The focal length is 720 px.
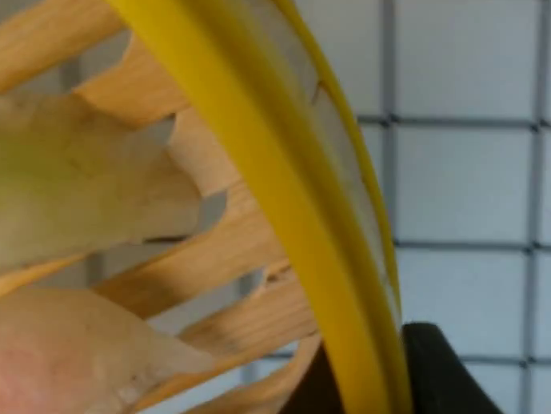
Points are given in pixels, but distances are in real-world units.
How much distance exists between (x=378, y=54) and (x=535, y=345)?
0.12 m

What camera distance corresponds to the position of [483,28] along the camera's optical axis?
22.1 centimetres

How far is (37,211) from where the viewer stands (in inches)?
3.89

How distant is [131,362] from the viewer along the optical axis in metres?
0.11

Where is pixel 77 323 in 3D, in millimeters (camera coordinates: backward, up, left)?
(-106, -16, 28)

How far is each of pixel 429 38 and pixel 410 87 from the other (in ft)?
0.05

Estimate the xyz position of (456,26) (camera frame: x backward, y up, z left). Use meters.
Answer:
(-0.221, 0.057, -0.056)

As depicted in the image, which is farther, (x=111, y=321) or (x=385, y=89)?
(x=385, y=89)

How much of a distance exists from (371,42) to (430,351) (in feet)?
0.47

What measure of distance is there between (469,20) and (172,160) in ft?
0.48

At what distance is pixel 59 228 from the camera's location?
0.10m

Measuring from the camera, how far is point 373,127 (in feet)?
0.77

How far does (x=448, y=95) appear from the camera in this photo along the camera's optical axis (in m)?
0.23

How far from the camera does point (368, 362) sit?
0.248 ft

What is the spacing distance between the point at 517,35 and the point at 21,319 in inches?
6.84

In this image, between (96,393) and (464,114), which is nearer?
(96,393)

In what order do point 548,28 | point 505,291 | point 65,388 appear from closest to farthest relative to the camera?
point 65,388 < point 548,28 < point 505,291

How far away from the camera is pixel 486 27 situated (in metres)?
0.22

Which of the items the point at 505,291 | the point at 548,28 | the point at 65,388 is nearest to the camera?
the point at 65,388

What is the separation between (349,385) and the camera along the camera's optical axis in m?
0.08

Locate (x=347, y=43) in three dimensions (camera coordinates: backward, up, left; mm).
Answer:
(-226, 51, -23)

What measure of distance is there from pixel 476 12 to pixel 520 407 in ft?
0.46
